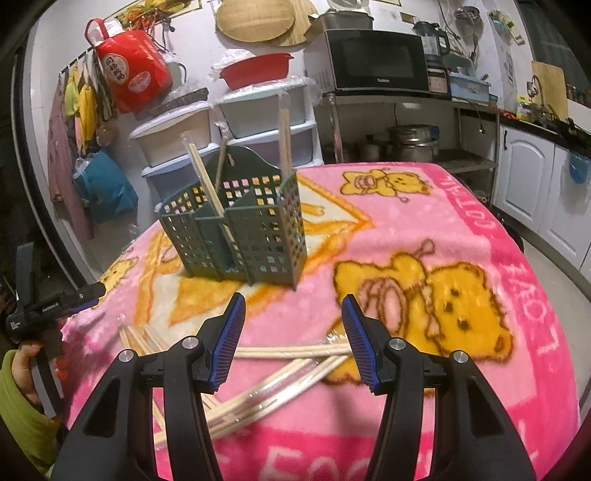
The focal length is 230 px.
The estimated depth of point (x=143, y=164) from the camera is 75 cm.
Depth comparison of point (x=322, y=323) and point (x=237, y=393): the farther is point (x=322, y=323).
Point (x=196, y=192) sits 32 cm from the camera.
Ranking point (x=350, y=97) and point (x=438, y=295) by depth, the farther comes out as point (x=350, y=97).
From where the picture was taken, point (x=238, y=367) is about 19 cm away.
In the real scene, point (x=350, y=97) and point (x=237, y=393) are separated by 87 cm, point to point.
